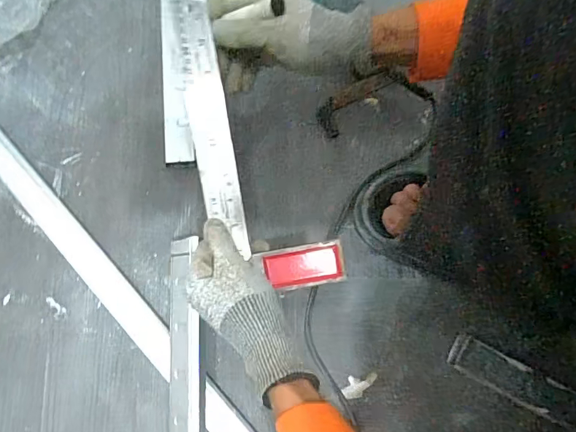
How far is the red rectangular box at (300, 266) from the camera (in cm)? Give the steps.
Edge pixels: (263, 273), (343, 261)
Physical size ≈ 7.9 cm
Apparent size = sqrt((343 - 263)^2 + (273 - 261)^2) = 81 px
Focal length ≈ 440 px
Depth = focal length * physical size / apparent size = 440 * 7.9 / 81 = 42.9 cm
